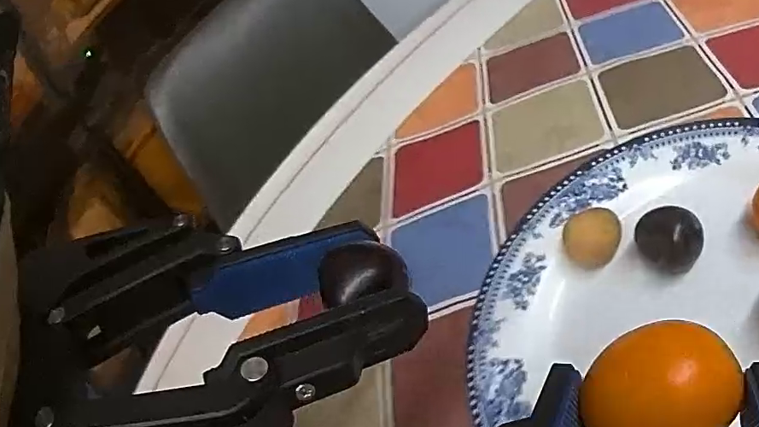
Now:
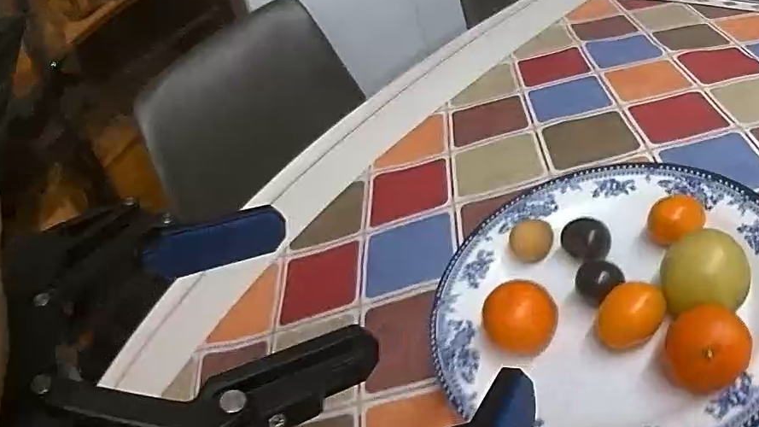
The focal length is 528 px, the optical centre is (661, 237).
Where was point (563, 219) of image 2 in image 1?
[636, 205]
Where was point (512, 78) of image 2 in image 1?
[557, 10]
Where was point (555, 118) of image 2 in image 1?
[614, 58]
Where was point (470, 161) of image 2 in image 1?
[511, 120]
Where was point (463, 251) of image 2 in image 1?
[505, 255]
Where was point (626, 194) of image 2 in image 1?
[717, 164]
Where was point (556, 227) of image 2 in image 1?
[626, 217]
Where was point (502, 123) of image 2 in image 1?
[548, 69]
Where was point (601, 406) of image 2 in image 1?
out of view
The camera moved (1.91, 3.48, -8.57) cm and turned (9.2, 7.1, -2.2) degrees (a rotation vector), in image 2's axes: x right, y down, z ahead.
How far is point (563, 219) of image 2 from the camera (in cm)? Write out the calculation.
Same point in image 1: (636, 205)
Lens distortion: small
Corrected for the turn = (636, 205) rotated by (-9.2, -7.1, 2.2) degrees = (569, 288)
Parallax in y = 288 - 219 = 69 px
Pixels from centre = 288 - 237 = 51 px
Depth = (focal length · move down - pixels from centre · move ahead) / parallax = (528 · 3.48 - 51 · (-8.57)) / 69 = (1837.44 - (-437.07)) / 69 = 2274.51 / 69 = 33.0 cm
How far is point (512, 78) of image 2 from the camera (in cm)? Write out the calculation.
Same point in image 1: (557, 10)
Lens distortion: too large to triangulate
Depth by eye ≈ 50.5 cm
